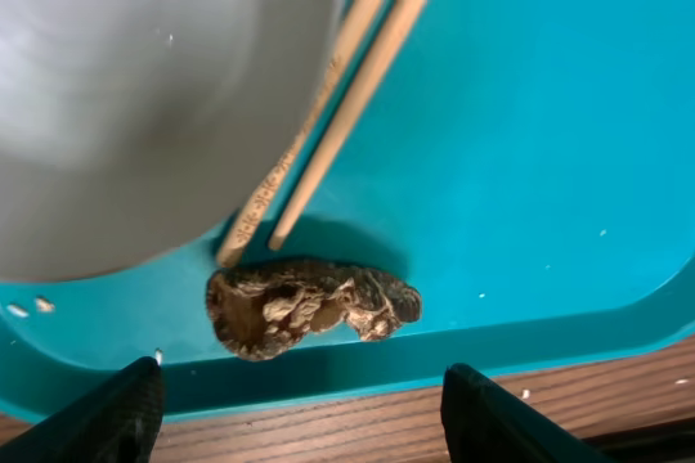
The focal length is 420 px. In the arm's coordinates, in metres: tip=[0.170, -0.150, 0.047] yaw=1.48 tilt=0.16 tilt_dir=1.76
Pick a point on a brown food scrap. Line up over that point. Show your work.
Brown food scrap: at (276, 301)
Where the gripper would land: (284, 296)
Gap right in the image ≈ -0.003 m
Gap up in the image ≈ -0.001 m
Image right, in the arm's axes = (cos(yaw), sin(yaw)) = (cos(1.48), sin(1.48)) = (0.091, 0.996)
Image up, in the arm's axes = (-sin(yaw), cos(yaw)) = (-0.996, 0.091)
Move = gap right × image right + gap up × image up = -0.003 × (0.091, 0.996) + (-0.001) × (-0.996, 0.091) = (0.001, -0.003) m
New position = tip + move = (0.170, -0.150) + (0.001, -0.003) = (0.171, -0.153) m
Distance to move = √(0.001² + (-0.003)²) = 0.003 m
Lined up already (within 0.02 m)? 0.003 < 0.02, so yes
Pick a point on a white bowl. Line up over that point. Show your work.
White bowl: at (99, 116)
Where the gripper would land: (284, 296)
Gap right in the image ≈ -0.051 m
Gap up in the image ≈ 0.052 m
Image right, in the arm's axes = (cos(yaw), sin(yaw)) = (cos(1.48), sin(1.48)) = (0.091, 0.996)
Image up, in the arm's axes = (-sin(yaw), cos(yaw)) = (-0.996, 0.091)
Move = gap right × image right + gap up × image up = -0.051 × (0.091, 0.996) + 0.052 × (-0.996, 0.091) = (-0.056, -0.046) m
New position = tip + move = (0.170, -0.150) + (-0.056, -0.046) = (0.114, -0.196) m
Distance to move = √((-0.056)² + (-0.046)²) = 0.072 m
Lined up already (within 0.02 m)? 0.072 ≥ 0.02, so no
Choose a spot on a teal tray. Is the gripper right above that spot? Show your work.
Teal tray: at (519, 185)
Where the gripper would land: (284, 296)
Gap right in the image ≈ 0.087 m
Gap up in the image ≈ 0.025 m
Image right, in the arm's axes = (cos(yaw), sin(yaw)) = (cos(1.48), sin(1.48)) = (0.091, 0.996)
Image up, in the arm's axes = (-sin(yaw), cos(yaw)) = (-0.996, 0.091)
Move = gap right × image right + gap up × image up = 0.087 × (0.091, 0.996) + 0.025 × (-0.996, 0.091) = (-0.017, 0.089) m
New position = tip + move = (0.170, -0.150) + (-0.017, 0.089) = (0.153, -0.061) m
Distance to move = √((-0.017)² + 0.089²) = 0.091 m
Lined up (within 0.02 m)? 0.091 ≥ 0.02, so no
